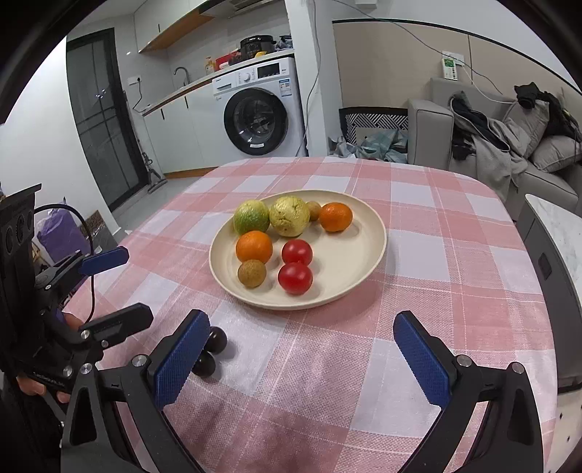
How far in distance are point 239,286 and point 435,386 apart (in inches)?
7.72

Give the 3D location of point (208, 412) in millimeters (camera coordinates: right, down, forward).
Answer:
(-74, 127, 131)

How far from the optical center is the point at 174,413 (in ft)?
0.416

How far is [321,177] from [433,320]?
321mm

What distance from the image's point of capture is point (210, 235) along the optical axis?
1.022 feet

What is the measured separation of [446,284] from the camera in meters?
0.189

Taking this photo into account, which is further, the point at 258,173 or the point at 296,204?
the point at 258,173

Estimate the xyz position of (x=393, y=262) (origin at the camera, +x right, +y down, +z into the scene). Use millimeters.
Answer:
(98, 12, 223)

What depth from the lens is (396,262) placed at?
22.3cm

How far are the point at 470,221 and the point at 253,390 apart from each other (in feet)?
1.122

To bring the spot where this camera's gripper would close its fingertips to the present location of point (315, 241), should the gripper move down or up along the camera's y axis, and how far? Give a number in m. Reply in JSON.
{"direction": "up", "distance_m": 0.047}

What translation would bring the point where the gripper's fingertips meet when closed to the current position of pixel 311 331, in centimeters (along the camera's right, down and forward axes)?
(0.7, 3.1, 5.1)

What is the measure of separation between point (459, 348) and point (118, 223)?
2372 millimetres

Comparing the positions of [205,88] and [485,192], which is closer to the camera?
[485,192]

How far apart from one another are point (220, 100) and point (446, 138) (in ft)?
4.602

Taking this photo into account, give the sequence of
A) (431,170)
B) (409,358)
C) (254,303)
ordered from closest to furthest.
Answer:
1. (409,358)
2. (254,303)
3. (431,170)

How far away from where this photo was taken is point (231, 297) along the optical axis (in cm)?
22.0

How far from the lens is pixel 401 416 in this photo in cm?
11.2

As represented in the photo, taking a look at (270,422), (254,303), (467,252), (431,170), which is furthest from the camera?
(431,170)

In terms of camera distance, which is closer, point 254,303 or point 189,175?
point 254,303

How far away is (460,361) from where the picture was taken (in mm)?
62

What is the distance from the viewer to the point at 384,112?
1389mm

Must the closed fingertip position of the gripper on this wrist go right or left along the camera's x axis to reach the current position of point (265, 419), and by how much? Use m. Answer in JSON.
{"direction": "left", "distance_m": 0.027}

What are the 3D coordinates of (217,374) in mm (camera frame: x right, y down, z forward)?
(-70, 103, 156)

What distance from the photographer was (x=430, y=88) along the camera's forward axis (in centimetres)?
111.2

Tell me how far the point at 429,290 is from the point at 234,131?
1543mm

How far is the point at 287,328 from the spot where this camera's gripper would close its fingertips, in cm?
6.5
